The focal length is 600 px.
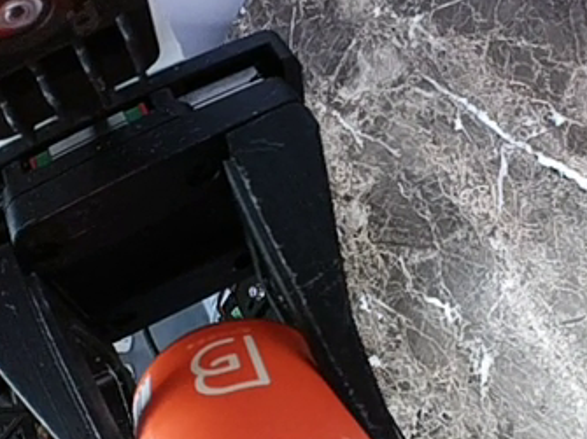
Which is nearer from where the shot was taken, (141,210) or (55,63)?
(55,63)

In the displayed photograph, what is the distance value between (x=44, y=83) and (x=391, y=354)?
348mm

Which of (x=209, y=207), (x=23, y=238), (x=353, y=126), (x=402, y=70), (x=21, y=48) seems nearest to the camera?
(x=21, y=48)

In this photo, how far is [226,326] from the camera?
129 millimetres

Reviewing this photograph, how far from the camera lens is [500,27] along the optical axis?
0.348 m

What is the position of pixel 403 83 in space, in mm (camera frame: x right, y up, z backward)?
(77, 96, -409)

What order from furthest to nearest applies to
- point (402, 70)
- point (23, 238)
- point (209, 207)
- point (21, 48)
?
point (402, 70), point (209, 207), point (23, 238), point (21, 48)

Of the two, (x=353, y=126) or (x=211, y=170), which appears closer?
(x=211, y=170)

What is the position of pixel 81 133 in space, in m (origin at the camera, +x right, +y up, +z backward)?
(-0.049, 0.020, -0.131)

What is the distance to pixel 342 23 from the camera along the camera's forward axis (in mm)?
466

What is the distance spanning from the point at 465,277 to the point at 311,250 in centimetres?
25.7

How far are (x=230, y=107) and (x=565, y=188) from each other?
9.52 inches

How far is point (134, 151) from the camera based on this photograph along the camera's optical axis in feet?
0.412

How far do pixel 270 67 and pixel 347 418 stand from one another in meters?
0.083

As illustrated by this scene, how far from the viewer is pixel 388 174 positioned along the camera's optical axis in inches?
16.28

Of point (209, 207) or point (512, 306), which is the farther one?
point (512, 306)

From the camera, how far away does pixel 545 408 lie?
0.990 feet

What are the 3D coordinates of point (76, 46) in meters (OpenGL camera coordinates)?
(-0.032, 0.025, -0.081)

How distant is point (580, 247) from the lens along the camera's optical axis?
0.974 ft

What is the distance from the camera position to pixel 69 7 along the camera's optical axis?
73 millimetres

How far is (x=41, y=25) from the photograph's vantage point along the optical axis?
0.073 metres

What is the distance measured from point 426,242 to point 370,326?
7.6 centimetres

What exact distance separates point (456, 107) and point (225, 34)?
357mm
